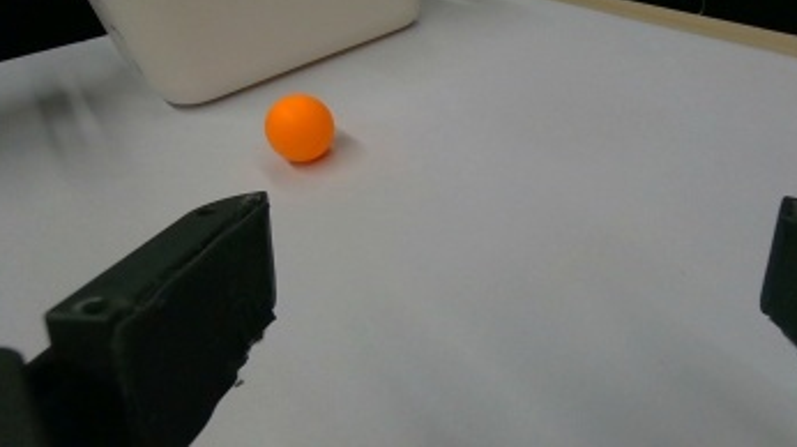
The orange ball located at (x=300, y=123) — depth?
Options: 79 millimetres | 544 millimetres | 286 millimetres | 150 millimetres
286 millimetres
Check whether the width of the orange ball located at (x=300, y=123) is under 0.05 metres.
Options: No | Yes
Yes
